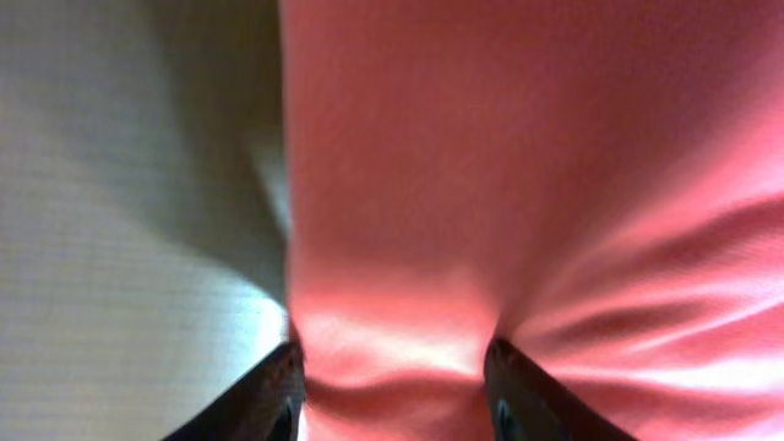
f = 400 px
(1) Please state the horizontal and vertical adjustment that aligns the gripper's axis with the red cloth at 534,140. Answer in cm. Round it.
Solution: 3 cm to the right, then 5 cm up
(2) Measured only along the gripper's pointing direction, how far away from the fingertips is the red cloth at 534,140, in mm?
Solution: 15 mm
